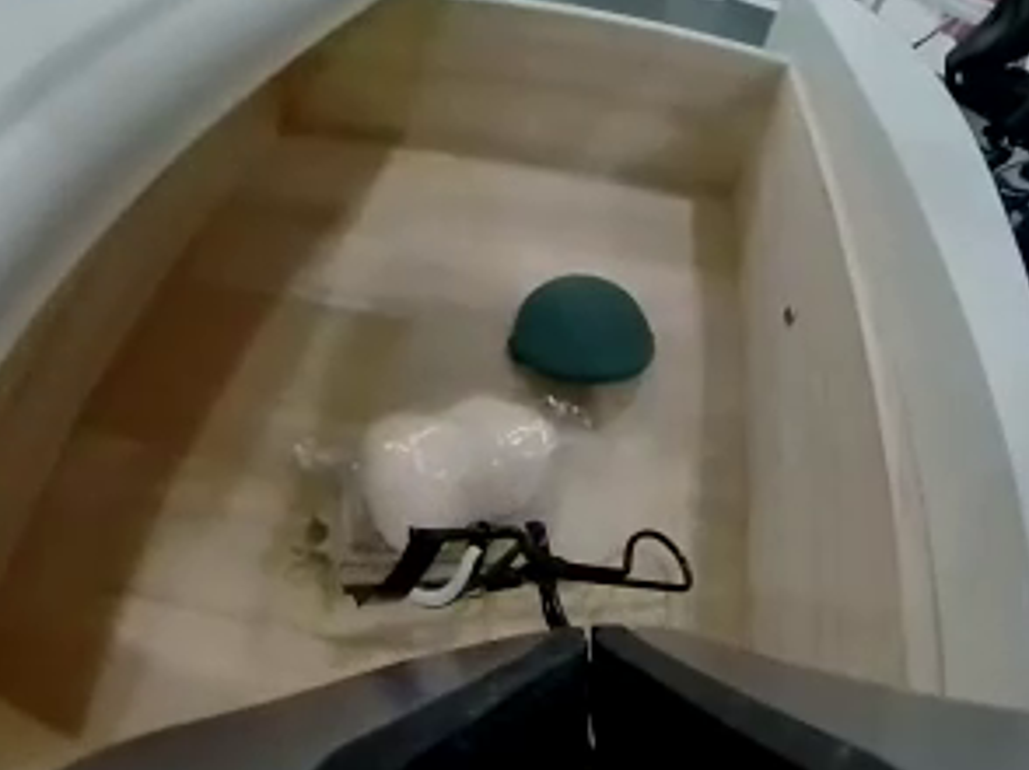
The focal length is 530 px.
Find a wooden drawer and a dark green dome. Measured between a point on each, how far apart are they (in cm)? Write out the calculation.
Wooden drawer: at (841, 376), depth ≈ 14.2 cm
Dark green dome: at (586, 330), depth ≈ 20.7 cm
Gap across the image ≈ 7.4 cm
Depth gap = 20.7 - 14.2 = 6.5 cm
Straight-line distance = sqrt(gap across the image^2 + depth gap^2) = sqrt(7.4^2 + 6.5^2) = 9.8 cm
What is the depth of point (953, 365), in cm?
10.6
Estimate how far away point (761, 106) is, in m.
0.225
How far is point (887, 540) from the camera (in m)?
0.108
